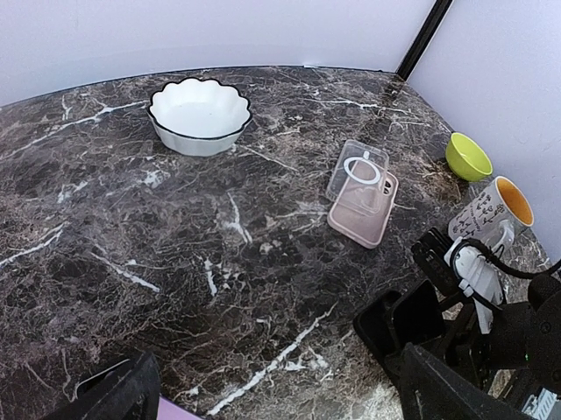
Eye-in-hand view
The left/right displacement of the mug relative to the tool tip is 296 millimetres right.
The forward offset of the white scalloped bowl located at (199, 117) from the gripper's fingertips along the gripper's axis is 369 millimetres.
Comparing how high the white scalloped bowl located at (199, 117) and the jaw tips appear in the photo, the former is higher.
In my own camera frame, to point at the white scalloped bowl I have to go up.
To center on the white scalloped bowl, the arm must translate left.
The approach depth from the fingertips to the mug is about 229 millimetres.
